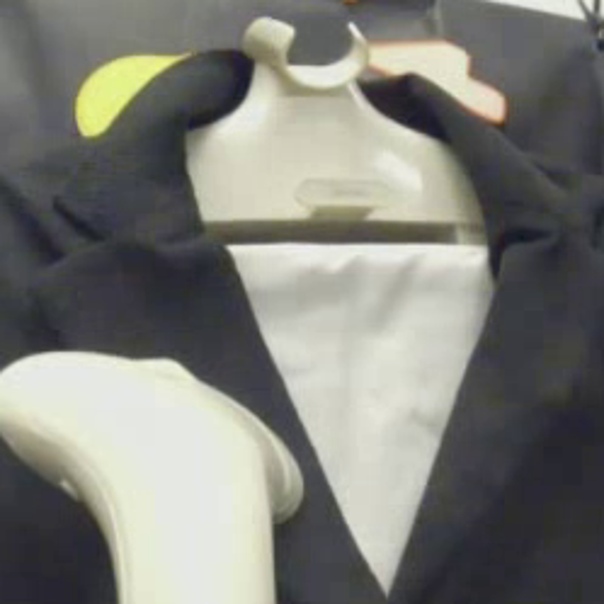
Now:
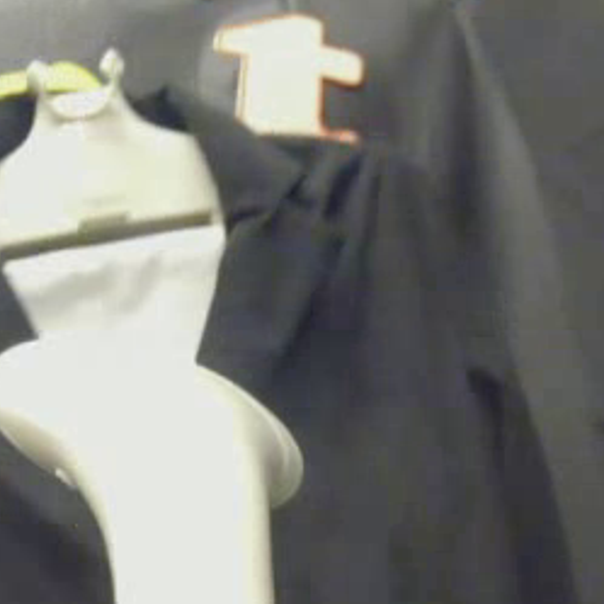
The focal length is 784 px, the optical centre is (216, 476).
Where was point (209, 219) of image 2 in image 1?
[457, 235]
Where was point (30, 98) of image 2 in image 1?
[244, 59]
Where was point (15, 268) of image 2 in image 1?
[239, 252]
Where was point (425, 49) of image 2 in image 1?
[563, 98]
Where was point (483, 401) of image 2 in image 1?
out of view
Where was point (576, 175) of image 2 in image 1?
out of view
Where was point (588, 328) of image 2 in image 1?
out of view
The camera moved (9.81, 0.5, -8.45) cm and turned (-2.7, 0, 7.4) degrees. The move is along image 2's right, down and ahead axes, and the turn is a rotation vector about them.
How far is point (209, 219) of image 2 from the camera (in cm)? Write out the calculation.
Same point in image 1: (457, 235)
Lens distortion: too large to triangulate
Estimated depth: about 39.9 cm
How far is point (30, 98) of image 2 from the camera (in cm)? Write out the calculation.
Same point in image 1: (244, 59)
Lens distortion: too large to triangulate
Estimated depth: about 42.7 cm
